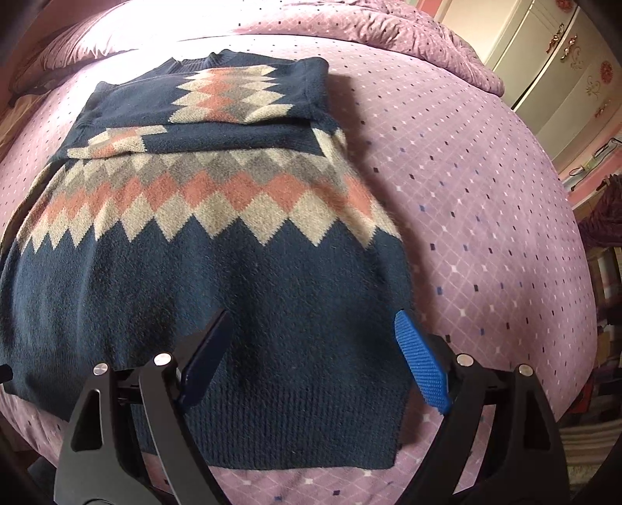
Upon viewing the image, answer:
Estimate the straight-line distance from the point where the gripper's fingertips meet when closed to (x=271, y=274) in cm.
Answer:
6.7

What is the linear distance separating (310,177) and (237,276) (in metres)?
0.126

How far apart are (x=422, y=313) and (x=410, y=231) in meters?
0.090

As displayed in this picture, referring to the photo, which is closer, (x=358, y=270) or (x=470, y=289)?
(x=358, y=270)

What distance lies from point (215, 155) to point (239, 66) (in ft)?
0.785

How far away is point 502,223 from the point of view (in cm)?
28.6

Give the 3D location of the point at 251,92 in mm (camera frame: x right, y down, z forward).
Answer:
(-80, -209, 265)

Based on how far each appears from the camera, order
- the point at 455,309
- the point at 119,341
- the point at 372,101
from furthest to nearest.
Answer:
the point at 372,101, the point at 455,309, the point at 119,341

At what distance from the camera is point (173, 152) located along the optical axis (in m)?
0.228

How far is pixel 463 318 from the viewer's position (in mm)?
207

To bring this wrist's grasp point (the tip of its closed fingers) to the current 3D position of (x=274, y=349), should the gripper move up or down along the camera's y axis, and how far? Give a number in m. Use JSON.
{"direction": "down", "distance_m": 0.036}

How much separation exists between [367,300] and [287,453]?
0.134m

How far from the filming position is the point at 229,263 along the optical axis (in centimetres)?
18.1

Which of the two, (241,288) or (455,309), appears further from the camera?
(455,309)

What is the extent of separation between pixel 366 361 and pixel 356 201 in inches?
5.85

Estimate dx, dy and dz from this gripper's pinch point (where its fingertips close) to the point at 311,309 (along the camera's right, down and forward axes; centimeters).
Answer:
(-0.1, 0.9, 4.7)

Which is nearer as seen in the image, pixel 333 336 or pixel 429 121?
pixel 333 336

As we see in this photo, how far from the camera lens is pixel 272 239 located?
19.8 cm

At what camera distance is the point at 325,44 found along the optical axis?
0.442 metres

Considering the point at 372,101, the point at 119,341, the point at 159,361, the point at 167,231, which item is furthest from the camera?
the point at 372,101

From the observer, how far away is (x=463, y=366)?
0.216ft

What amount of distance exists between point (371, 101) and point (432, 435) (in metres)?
0.468

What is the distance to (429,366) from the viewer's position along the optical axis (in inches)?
2.87

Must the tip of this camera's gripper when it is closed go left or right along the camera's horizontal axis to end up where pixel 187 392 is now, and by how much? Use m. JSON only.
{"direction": "left", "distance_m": 0.041}

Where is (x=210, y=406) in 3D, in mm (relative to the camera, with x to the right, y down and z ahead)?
(-71, 111, 130)

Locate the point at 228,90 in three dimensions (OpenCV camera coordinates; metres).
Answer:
(-0.114, -0.218, 0.263)

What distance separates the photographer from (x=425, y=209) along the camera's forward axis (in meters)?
0.263
